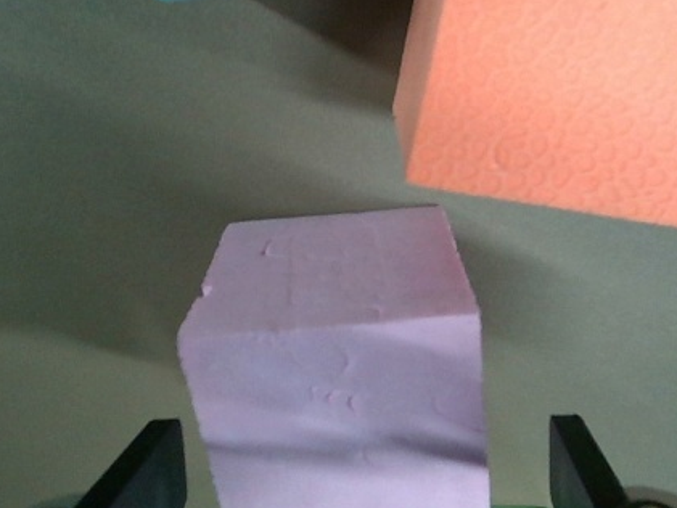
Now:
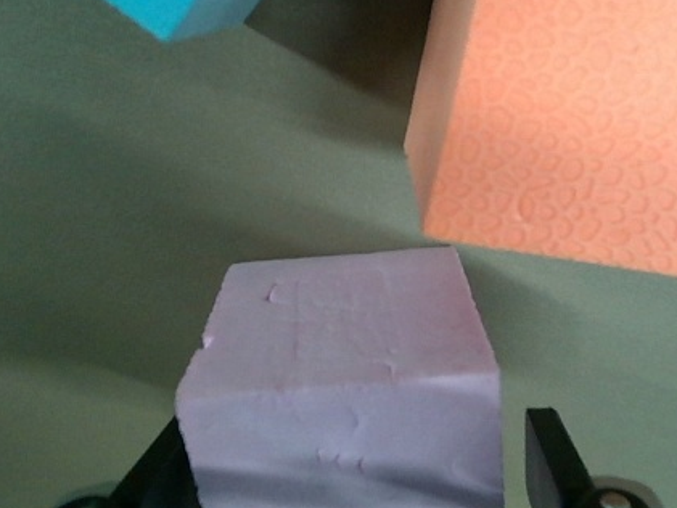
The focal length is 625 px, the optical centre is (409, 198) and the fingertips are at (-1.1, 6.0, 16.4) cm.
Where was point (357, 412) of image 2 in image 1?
[347, 351]
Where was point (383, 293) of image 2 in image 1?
[373, 247]
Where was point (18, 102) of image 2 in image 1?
[23, 67]
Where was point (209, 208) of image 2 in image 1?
[206, 170]
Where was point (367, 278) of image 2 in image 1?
[358, 234]
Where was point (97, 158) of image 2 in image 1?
[98, 121]
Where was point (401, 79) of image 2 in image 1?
[389, 42]
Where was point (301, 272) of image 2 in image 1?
[295, 230]
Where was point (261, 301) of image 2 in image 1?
[257, 255]
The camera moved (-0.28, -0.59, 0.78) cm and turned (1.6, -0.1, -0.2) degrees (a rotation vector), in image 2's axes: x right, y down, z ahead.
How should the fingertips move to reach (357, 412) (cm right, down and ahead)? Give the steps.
Match in image 1: (347, 351)
Lens distortion: small
Without the rotation = (347, 351) rotated by (-1.6, 0.1, 0.2) degrees = (347, 369)
Disparity in y = 369 - 412 = -43 px
Pixels from centre = 369 - 198 = 171 px
Depth = (focal length * move down - pixels from centre * move ahead) / disparity = (625 * (-0.59) - 171 * 0.78) / (-43) = (-368.75 - 133.38) / (-43) = -502.13 / (-43) = 11.7 cm
Right of the camera = (x - centre x) * depth / focal length = (357 - 409) * 11.7 / 625 = -1.0 cm
Down from the camera = (y - centre y) * depth / focal length = (412 - 198) * 11.7 / 625 = 4.0 cm
Offset = (right, down, depth) - fingertips = (-1.0, 4.0, 11.7) - (-1.1, 6.0, 16.4) = (0.1, -2.0, -4.7) cm
Between the fingers? no
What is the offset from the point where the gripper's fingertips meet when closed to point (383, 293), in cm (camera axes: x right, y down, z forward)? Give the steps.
Match in image 1: (373, 247)
Lens distortion: small
Without the rotation = (373, 247) rotated by (-1.6, 0.1, 0.2) degrees = (374, 264)
Disparity in y = 264 - 293 = -29 px
Pixels from centre = 264 - 198 = 66 px
Depth = (focal length * move down - pixels from centre * move ahead) / disparity = (625 * (-0.59) - 66 * 0.78) / (-29) = (-368.75 - 51.48) / (-29) = -420.23 / (-29) = 14.5 cm
Right of the camera = (x - centre x) * depth / focal length = (383 - 409) * 14.5 / 625 = -0.6 cm
Down from the camera = (y - centre y) * depth / focal length = (293 - 198) * 14.5 / 625 = 2.2 cm
Offset = (right, down, depth) - fingertips = (-0.6, 2.2, 14.5) - (-1.1, 6.0, 16.4) = (0.5, -3.8, -1.9) cm
Between the fingers? no
